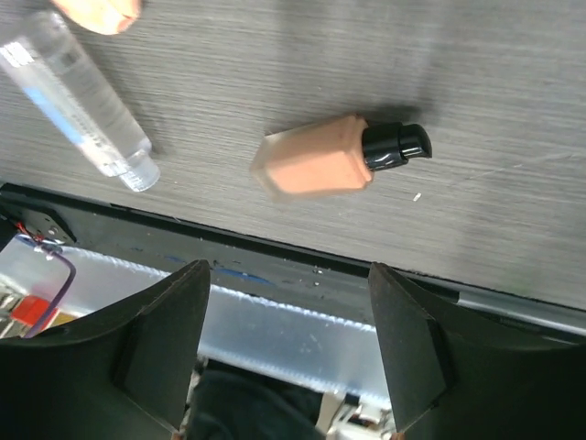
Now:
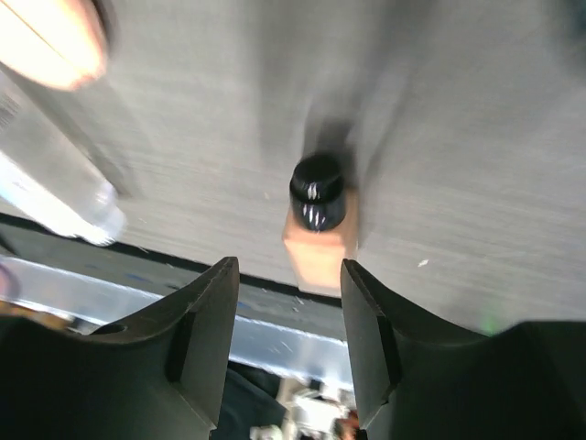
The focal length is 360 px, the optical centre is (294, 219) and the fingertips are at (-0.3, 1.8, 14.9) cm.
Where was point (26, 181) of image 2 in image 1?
[80, 114]
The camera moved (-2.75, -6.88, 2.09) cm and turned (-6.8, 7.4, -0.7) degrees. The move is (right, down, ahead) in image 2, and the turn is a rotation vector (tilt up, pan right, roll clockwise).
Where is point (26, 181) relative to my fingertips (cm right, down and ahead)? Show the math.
Same point in image 1: (80, 114)
Lens distortion: small
Without the rotation = (80, 114) rotated by (6.8, -7.4, 0.7) degrees = (1, 50)
Parallax in y = 50 - 181 = -131 px
Pixels from centre = 50 - 219 = -169 px
Depth = (focal length × move down - pixels from centre × move ahead) / parallax = (360 × (-6.88) - (-169) × 2.09) / (-131) = (-2476.8 - (-353.21)) / (-131) = -2123.59 / (-131) = 16.2 cm
Right of the camera ≈ -12.2 cm
Down from the camera ≈ -1.7 cm
Offset = (right, down, depth) - fingertips = (-12.2, -1.7, 16.2) - (-0.3, 1.8, 14.9) = (-11.9, -3.5, 1.3) cm
Would the fingertips close on that exact spot? no
